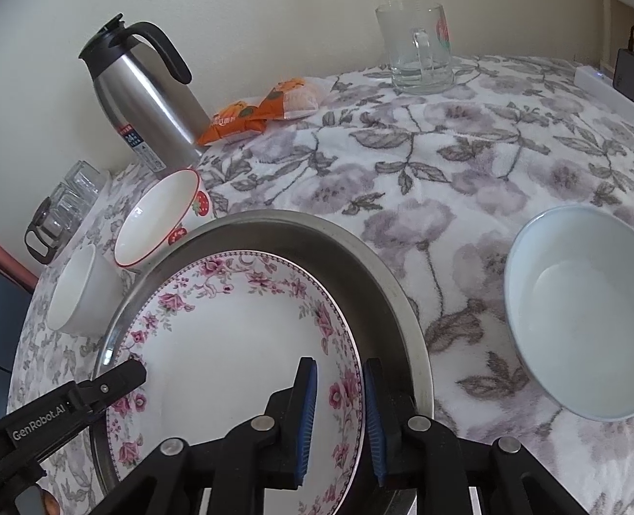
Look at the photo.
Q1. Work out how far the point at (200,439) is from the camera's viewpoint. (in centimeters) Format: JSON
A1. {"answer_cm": 14.8}

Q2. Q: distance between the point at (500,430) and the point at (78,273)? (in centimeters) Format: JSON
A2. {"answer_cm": 46.5}

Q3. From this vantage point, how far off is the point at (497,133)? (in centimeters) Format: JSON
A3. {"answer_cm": 23.6}

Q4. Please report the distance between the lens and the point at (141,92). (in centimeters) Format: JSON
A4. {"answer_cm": 31.5}

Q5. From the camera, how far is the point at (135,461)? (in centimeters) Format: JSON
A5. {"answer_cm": 13.6}

